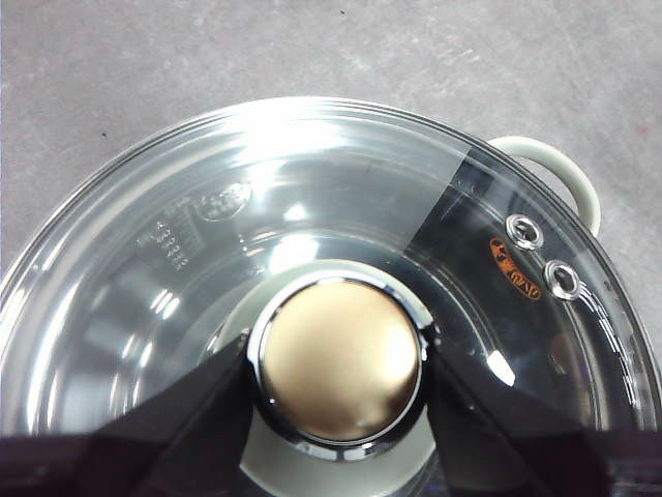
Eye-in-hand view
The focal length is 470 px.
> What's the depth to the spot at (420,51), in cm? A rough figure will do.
41 centimeters
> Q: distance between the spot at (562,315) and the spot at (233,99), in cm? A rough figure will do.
29 centimeters
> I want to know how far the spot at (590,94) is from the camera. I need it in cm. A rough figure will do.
41 centimeters
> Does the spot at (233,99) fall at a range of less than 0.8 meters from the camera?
yes
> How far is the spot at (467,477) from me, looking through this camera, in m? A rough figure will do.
0.09 meters
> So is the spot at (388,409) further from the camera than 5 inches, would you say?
no
